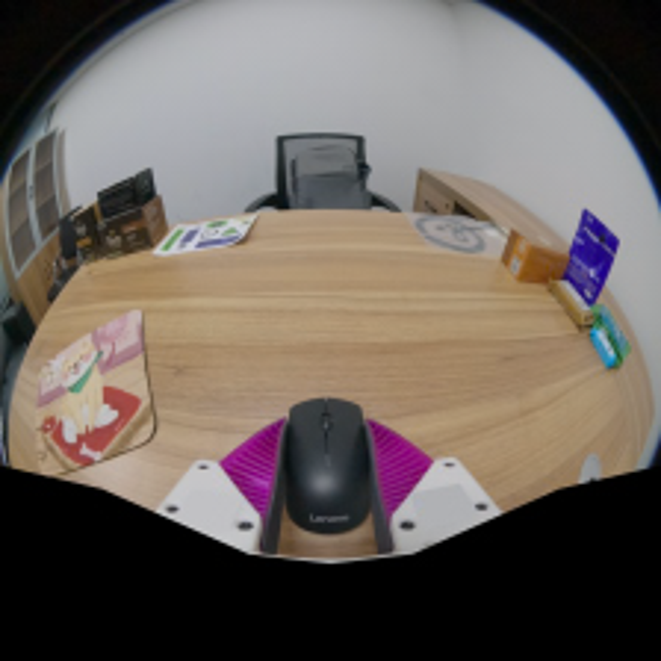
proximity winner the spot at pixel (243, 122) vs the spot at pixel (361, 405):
the spot at pixel (361, 405)
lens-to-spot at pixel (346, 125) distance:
1158 mm
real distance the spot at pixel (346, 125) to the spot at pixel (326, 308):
1460 mm
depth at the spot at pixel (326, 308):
296 mm
